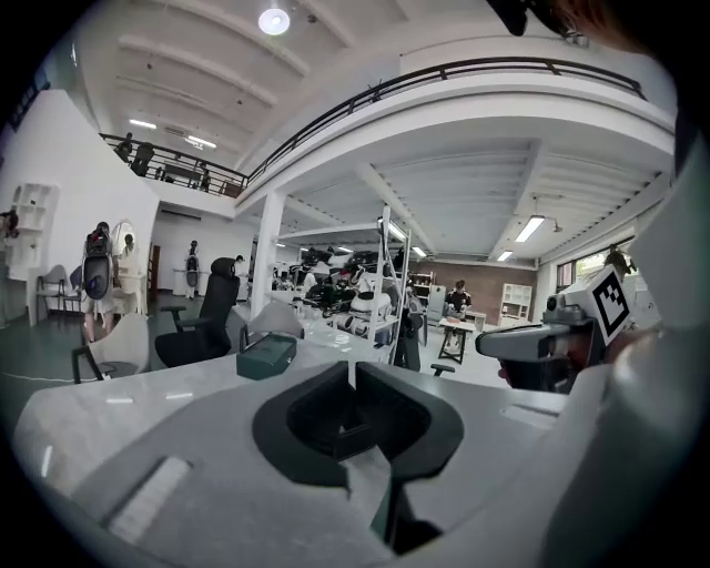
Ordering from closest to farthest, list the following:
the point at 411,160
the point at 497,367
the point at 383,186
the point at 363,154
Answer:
the point at 363,154 < the point at 411,160 < the point at 383,186 < the point at 497,367

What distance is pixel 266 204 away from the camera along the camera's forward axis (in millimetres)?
2542

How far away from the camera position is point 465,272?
4.984 m

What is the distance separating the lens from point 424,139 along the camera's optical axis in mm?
1143

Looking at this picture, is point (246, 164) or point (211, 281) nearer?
point (211, 281)

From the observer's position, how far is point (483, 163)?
4.765 feet

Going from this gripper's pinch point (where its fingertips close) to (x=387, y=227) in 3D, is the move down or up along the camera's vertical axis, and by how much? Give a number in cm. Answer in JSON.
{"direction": "up", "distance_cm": 48.5}

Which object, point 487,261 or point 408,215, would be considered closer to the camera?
point 408,215

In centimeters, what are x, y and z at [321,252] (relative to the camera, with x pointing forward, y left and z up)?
(200.3, 39.6, 35.4)

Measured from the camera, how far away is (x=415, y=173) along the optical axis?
2014 mm

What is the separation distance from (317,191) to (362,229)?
2.081m

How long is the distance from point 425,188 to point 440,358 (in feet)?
10.380

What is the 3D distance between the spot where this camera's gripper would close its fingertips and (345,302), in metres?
1.647

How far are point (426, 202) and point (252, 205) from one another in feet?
11.699

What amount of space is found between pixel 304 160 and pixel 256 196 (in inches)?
63.38

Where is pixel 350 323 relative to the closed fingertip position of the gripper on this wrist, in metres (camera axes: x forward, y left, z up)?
(1.311, 0.040, -0.310)

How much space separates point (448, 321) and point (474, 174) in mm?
2720

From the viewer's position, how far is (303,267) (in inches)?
71.22

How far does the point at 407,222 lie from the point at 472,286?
11.189 feet

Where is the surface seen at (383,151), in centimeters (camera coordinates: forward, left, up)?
(141.1, -29.4, 129.4)

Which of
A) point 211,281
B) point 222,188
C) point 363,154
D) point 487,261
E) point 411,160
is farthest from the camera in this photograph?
point 487,261

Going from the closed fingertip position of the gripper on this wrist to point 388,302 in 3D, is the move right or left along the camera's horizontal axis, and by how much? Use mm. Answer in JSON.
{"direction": "right", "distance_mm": 342}

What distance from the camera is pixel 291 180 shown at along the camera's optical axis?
2.115 meters

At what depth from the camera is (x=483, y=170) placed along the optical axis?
1.563 m

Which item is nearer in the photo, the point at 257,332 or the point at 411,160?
the point at 257,332

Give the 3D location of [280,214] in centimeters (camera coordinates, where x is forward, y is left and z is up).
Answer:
(261.0, 124.8, 113.5)

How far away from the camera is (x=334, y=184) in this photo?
8.727ft
